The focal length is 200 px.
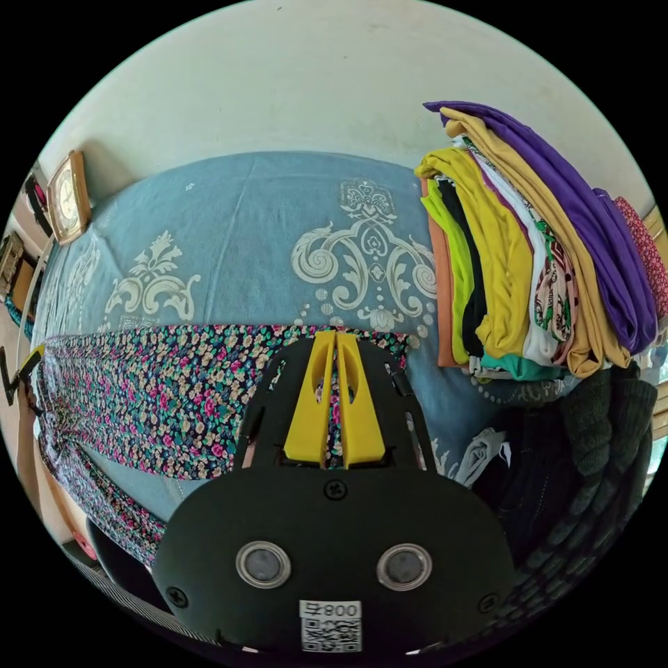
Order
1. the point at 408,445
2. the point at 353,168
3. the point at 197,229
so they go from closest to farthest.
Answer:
the point at 408,445 → the point at 197,229 → the point at 353,168

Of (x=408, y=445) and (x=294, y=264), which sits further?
(x=294, y=264)

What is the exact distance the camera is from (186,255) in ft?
0.722

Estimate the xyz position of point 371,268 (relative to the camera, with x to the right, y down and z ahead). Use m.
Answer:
(0.046, -0.094, 0.242)

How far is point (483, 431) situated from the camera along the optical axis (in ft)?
0.640

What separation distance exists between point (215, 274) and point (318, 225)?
6.11 inches

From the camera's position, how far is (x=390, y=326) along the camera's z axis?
0.223m

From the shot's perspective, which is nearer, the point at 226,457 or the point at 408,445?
the point at 408,445

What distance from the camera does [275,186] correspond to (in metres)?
0.258

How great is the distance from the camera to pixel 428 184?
0.229 meters

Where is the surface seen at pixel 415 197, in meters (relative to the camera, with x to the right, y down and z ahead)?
(0.148, -0.266, 0.289)

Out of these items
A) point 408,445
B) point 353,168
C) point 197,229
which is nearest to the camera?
point 408,445

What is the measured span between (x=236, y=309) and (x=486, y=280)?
25.8cm

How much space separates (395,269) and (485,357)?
15.9 cm

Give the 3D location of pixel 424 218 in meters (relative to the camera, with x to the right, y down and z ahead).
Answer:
(0.149, -0.206, 0.276)

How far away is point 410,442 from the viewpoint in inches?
2.43

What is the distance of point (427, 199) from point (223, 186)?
345 mm

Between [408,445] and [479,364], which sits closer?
[408,445]

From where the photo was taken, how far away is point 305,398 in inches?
2.99

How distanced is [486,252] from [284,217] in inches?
10.09

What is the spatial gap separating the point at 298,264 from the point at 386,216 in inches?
6.49

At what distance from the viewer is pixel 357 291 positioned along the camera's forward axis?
0.231 m

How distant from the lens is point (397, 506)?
0.040 m
